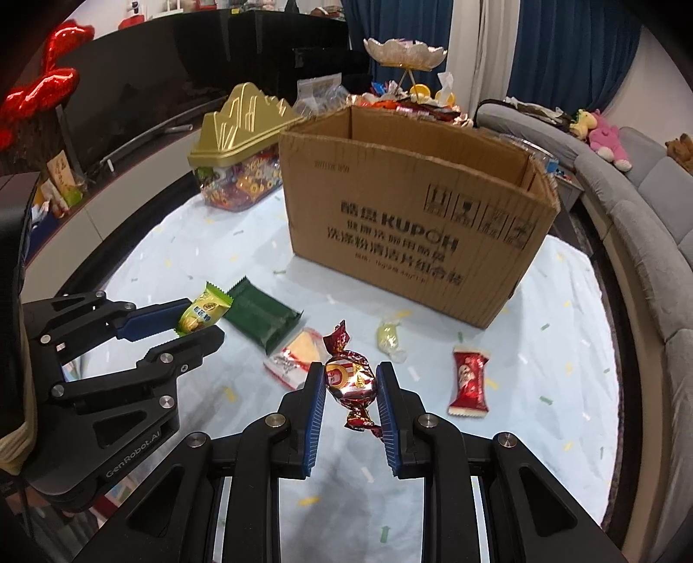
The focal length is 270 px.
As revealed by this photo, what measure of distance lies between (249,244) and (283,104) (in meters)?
0.279

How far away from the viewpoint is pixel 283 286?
0.283 metres

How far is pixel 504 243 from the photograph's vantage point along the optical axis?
0.557 feet

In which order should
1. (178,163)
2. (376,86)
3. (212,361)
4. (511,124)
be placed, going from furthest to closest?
(511,124) > (178,163) > (376,86) > (212,361)

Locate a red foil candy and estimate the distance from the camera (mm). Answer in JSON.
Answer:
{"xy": [350, 377], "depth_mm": 109}

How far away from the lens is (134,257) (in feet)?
1.045

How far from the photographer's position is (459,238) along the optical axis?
18.8 centimetres

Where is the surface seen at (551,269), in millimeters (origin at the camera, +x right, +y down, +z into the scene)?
(293, -41, 307)

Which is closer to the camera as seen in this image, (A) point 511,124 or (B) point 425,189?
(B) point 425,189

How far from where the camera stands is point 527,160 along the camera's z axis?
220mm

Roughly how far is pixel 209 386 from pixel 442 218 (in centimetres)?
24.2

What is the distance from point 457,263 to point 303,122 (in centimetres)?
19.5

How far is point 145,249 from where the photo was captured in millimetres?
330

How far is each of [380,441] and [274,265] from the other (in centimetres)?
22.1

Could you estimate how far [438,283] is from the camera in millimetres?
233

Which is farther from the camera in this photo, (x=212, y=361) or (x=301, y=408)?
(x=212, y=361)

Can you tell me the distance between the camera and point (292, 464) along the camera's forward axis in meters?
0.061

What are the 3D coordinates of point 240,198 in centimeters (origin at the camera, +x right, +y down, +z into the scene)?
(-17.0, -15.3, 36.8)
